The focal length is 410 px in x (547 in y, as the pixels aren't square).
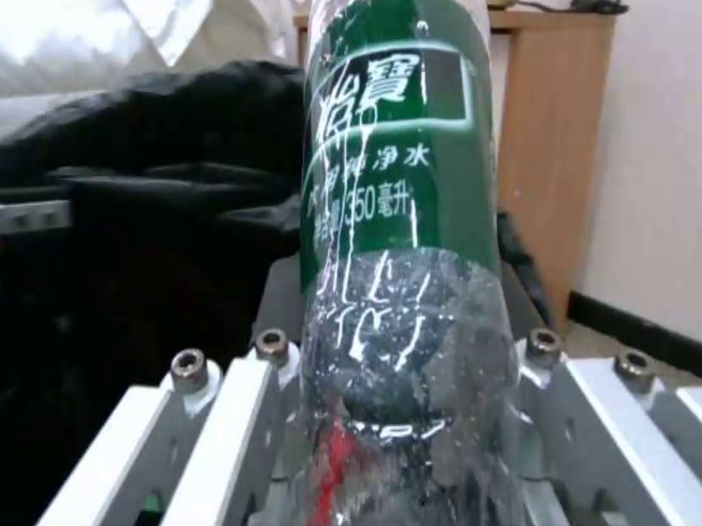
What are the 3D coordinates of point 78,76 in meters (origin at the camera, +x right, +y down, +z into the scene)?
(-0.346, -0.178, 0.516)

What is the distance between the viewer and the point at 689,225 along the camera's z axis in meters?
0.691

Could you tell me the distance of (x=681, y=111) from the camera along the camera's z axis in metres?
0.661

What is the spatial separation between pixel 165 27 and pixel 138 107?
1.287 ft

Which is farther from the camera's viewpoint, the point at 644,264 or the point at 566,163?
the point at 644,264

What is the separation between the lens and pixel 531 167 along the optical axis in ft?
1.694

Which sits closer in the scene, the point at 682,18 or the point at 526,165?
the point at 526,165

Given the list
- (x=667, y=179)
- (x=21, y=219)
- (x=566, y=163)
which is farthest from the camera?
(x=667, y=179)

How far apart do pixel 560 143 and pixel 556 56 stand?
0.097m

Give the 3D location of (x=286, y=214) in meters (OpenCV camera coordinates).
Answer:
(-0.031, -0.018, 0.199)

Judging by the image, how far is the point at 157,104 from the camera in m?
0.192

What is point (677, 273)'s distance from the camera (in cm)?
71.8

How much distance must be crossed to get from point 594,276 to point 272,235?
816mm

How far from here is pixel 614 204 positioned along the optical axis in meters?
0.766

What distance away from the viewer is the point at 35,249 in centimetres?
18.0

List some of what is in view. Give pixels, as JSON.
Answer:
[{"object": "green label", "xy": [399, 135]}]

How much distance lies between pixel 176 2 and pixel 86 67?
0.436 feet

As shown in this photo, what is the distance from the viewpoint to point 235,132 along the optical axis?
0.671 feet
